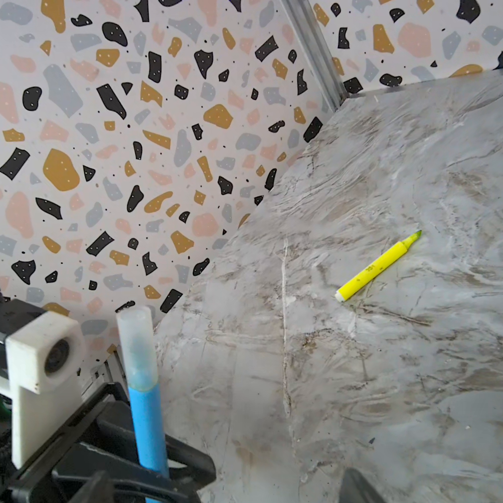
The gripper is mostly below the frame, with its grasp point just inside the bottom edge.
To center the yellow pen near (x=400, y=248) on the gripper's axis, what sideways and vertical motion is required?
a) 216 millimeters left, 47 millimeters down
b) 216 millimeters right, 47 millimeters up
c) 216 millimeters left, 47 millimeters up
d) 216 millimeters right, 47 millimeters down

d)

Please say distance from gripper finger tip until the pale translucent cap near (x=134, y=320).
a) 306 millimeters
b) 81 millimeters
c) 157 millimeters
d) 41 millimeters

b)

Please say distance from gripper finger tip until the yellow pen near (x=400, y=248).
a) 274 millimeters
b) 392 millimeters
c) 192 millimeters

b)

